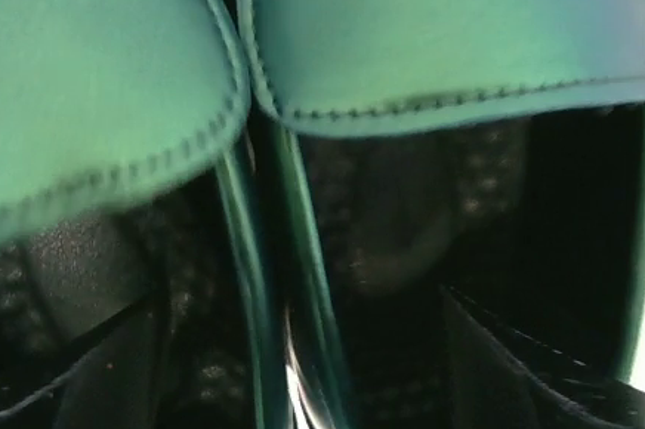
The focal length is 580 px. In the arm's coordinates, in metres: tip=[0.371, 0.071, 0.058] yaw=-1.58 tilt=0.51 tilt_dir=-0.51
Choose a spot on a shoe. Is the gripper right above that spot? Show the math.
Shoe: at (453, 39)
Where the gripper would land: (295, 298)
Offset right in the image: about 0.009 m
Offset up in the image: about 0.070 m
Image right, in the arm's axes = (cos(yaw), sin(yaw)) = (cos(-1.58), sin(-1.58)) = (-0.009, -1.000)
Image up, in the arm's axes = (-sin(yaw), cos(yaw)) = (1.000, -0.009)
Move = offset right * image right + offset up * image up = 0.009 * (-0.009, -1.000) + 0.070 * (1.000, -0.009) = (0.070, -0.010) m
Goal = tip + move = (0.371, 0.071) + (0.070, -0.010) = (0.441, 0.061) m
Length of the move = sqrt(0.070^2 + (-0.010)^2) = 0.071 m
Lined up (within 0.02 m)? 0.071 >= 0.02, so no
